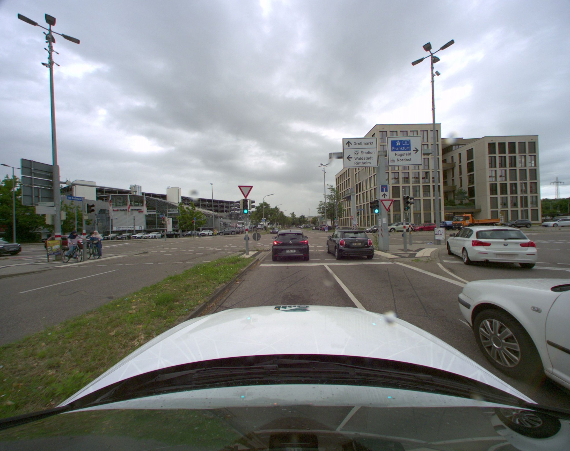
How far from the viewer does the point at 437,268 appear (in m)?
7.32

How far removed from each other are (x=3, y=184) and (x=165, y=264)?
2376 inches

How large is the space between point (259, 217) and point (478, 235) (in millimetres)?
49143

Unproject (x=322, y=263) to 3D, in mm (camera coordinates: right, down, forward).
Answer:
(1392, 1617, 8812)

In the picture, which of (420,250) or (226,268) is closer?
(226,268)

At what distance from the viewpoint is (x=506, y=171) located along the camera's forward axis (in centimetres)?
5593

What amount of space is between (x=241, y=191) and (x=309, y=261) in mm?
5631

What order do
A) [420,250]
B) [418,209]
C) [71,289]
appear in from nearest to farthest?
[71,289] < [420,250] < [418,209]

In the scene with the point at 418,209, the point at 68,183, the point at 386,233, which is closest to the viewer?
the point at 68,183

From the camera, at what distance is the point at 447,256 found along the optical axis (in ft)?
31.8

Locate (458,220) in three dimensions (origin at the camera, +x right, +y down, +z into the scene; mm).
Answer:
(28841, -704, 36379)

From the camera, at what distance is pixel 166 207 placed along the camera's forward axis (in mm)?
58739

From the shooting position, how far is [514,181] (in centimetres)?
5548

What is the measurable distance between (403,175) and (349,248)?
2141 inches

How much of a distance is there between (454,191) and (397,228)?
5037 centimetres

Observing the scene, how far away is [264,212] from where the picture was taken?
52.9 metres

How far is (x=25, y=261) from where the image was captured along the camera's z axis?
13.8 meters

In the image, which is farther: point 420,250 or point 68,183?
point 68,183

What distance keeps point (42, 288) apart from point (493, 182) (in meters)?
78.6

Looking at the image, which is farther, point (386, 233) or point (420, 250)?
point (386, 233)

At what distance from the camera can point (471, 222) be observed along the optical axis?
115 ft

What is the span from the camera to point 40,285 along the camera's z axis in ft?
20.9

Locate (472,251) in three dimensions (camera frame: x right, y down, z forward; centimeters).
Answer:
(639, 95, 744)
